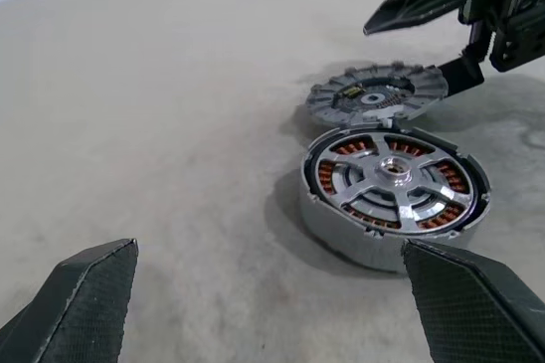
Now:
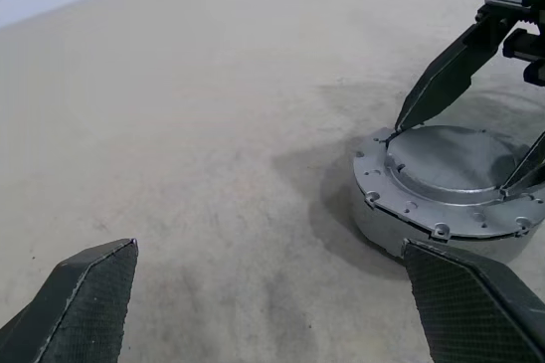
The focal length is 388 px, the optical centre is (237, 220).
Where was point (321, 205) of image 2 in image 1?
[279, 211]
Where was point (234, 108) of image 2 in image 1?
[188, 112]
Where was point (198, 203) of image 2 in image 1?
[149, 213]
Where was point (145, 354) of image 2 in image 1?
out of view
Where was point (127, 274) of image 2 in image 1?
on the gripper
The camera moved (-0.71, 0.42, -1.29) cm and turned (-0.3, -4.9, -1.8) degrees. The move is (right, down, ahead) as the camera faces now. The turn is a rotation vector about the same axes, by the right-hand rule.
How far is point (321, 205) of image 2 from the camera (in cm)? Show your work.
Match in image 1: (279, 211)
Lens distortion: small
Corrected for the turn = (279, 211) rotated by (0.3, 4.9, 1.8) degrees = (313, 211)
Parallax in x = 313 − 321 = -8 px, too small to triangulate
Depth ≈ 22.7 cm
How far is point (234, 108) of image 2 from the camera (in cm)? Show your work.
Match in image 1: (188, 112)
Lens distortion: small
Corrected for the turn = (188, 112) rotated by (0.3, 4.9, 1.8) degrees = (225, 110)
Parallax in x = 225 − 234 = -9 px, too small to triangulate
Depth ≈ 31.1 cm
